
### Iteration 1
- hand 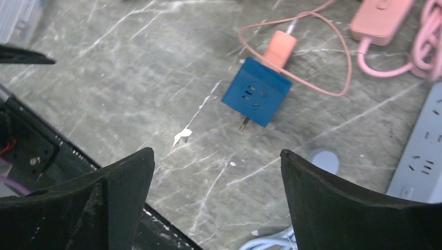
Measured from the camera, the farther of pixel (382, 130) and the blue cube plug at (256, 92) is pixel (382, 130).
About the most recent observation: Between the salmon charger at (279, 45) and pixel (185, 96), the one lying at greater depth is pixel (185, 96).

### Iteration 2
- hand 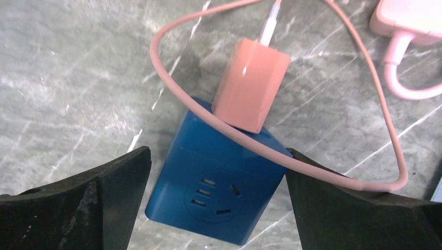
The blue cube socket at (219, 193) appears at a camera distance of 11.4 cm.

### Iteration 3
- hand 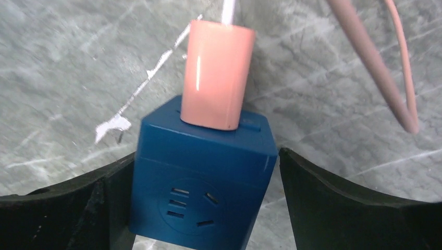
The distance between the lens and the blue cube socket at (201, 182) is 9.3 cm.
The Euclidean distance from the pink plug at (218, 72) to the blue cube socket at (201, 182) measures 4.5 cm.

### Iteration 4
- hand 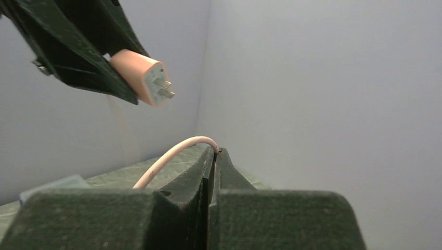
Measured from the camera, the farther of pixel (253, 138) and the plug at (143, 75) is pixel (253, 138).
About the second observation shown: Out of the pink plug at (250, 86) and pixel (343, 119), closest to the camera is the pink plug at (250, 86).

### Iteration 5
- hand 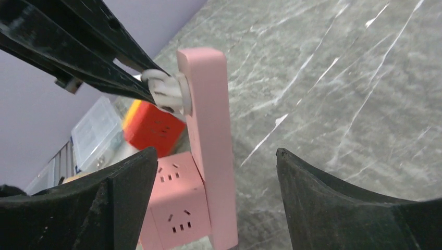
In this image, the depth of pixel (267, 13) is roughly 48.1 cm.
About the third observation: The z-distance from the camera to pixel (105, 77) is 14.7 cm.
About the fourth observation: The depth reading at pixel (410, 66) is 52.7 cm.
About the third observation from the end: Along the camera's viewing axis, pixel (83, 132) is 16.1 cm out.
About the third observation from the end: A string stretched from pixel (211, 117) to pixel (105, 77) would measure 9.3 cm.
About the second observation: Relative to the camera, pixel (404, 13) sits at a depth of 13.1 cm.
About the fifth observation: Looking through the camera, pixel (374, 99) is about 26.8 cm away.
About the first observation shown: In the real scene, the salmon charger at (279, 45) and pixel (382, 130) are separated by 17.7 cm, point to point.
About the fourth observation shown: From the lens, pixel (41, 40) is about 18.2 cm away.
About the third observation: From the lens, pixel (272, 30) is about 13.0 cm away.
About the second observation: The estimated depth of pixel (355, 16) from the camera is 15.6 cm.
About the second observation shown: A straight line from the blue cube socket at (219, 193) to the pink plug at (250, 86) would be 5.6 cm long.
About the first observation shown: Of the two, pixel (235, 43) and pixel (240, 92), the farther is pixel (235, 43).
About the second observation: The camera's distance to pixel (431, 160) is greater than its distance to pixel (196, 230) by 8.1 cm.
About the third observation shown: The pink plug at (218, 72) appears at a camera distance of 9.0 cm.
